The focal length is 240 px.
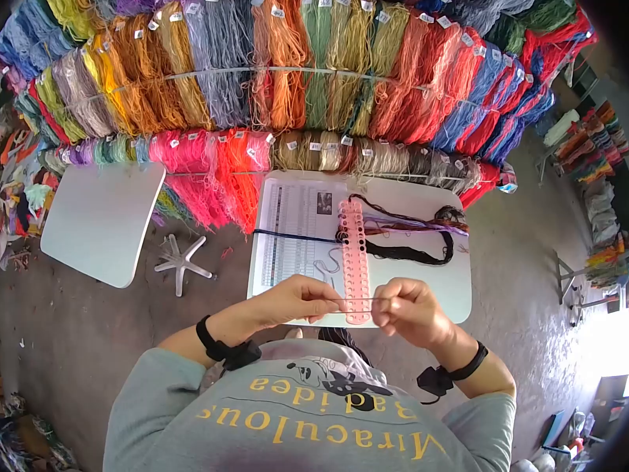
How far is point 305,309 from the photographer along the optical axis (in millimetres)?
323

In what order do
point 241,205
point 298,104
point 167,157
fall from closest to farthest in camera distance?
point 298,104 < point 167,157 < point 241,205

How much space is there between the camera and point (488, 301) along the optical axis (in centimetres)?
167.5

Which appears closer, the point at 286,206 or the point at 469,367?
the point at 469,367

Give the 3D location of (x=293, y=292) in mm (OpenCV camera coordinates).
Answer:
(-28, 77, 327)

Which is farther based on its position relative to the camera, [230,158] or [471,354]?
[230,158]

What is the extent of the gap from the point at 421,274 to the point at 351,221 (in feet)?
0.737

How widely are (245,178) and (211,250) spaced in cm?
88.0

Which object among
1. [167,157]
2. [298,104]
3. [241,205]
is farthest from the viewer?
[241,205]

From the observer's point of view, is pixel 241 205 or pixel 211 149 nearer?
pixel 211 149

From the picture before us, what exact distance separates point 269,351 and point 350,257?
27.9cm

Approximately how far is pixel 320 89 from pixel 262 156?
22.5cm

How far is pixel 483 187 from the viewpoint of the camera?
0.625 m

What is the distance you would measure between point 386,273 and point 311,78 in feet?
1.538

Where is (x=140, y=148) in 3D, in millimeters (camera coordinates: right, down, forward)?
(-500, -260, 537)

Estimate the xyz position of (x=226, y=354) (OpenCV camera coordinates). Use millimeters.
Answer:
(-135, 187, 330)

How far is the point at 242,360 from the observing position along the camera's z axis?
1.128ft

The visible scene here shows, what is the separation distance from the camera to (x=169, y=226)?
1.366m

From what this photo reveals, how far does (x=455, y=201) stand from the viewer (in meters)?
0.650

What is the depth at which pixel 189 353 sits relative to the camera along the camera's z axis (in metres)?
0.297

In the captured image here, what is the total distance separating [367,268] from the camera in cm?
56.0

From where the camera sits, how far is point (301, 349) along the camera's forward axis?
1.507 ft

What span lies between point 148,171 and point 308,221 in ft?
1.574
